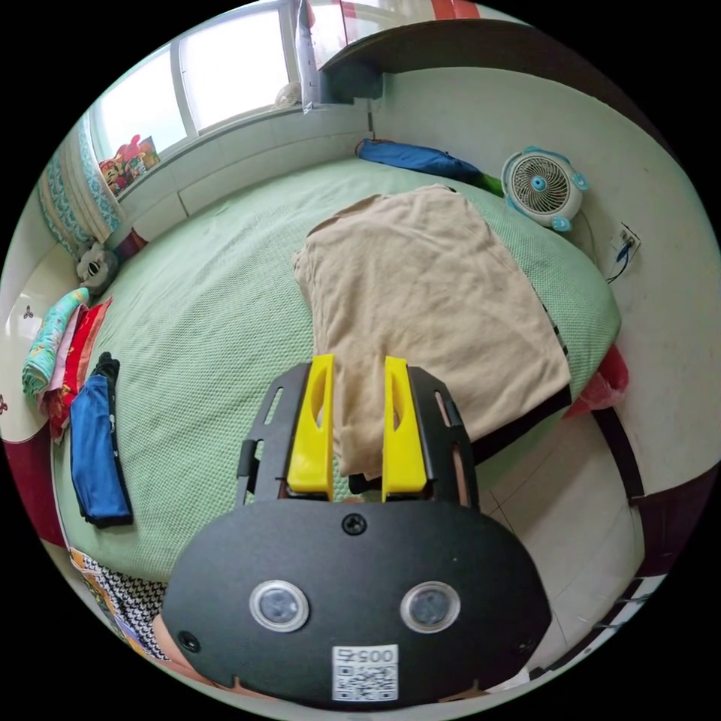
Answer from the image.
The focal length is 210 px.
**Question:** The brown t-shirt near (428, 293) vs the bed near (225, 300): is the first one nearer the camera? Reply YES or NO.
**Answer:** YES

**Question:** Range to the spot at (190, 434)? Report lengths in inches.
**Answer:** 10.7 inches

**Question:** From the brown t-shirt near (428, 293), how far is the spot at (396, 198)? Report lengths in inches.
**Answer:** 8.5 inches

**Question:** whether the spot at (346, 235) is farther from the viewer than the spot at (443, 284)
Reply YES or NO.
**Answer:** YES

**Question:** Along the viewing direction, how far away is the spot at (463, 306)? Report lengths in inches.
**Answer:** 8.2 inches

